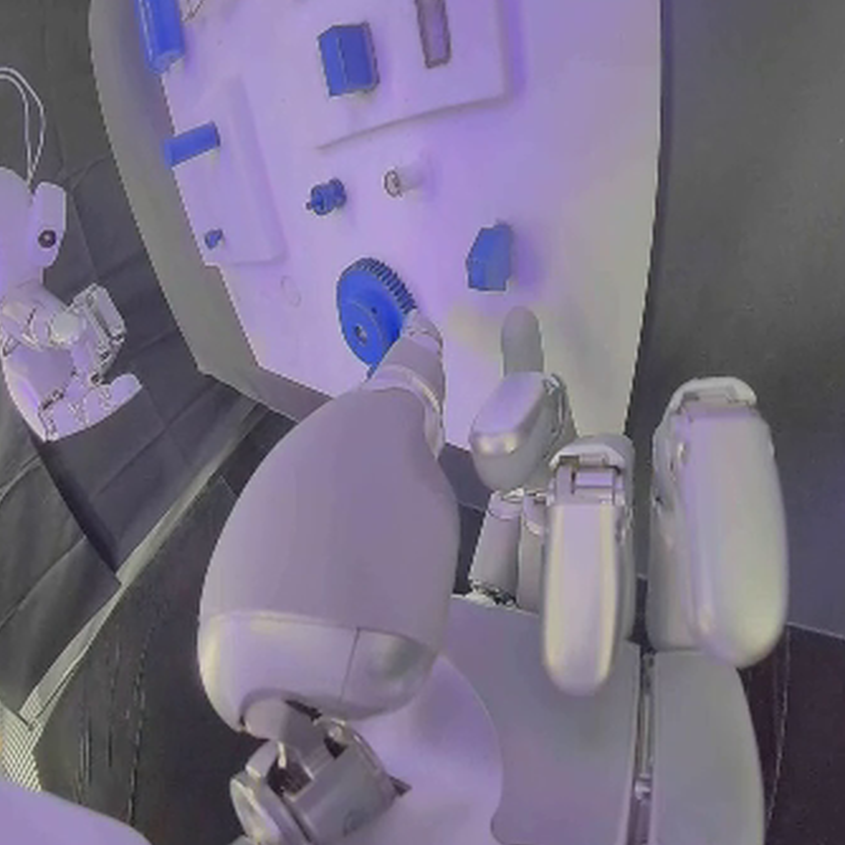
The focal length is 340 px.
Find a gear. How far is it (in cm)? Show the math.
Pixel: (370, 309)
Endpoints: (344, 340), (393, 272)
Span in the image = √((393 − 344)² + (340 − 272)²) = 84 px
True span ≈ 4.9 cm
Depth = focal length × true span / span in the image = 340 × 4.9 / 84 = 19.8 cm
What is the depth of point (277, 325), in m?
0.289
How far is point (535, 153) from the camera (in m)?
0.114
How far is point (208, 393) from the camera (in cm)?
111.0
